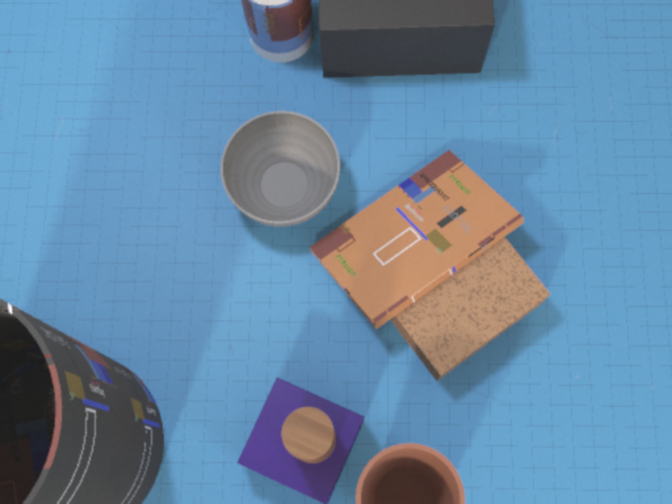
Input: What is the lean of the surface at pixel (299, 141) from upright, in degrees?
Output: 38 deg.
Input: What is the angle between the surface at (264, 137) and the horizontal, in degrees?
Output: 58 deg.
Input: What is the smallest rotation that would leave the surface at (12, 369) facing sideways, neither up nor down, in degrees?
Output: 0 deg.
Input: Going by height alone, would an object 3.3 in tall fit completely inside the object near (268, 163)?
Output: No.
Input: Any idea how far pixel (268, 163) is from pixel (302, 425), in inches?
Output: 8.9 in.
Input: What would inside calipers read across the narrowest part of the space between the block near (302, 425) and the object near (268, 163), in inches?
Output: 4.2 in.
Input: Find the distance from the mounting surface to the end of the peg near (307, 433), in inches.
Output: 2.6 in.
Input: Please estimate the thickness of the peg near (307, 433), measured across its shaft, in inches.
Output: 1.2 in.
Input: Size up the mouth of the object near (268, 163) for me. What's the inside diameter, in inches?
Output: 3.2 in.
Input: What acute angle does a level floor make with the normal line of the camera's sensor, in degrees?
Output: 75 deg.
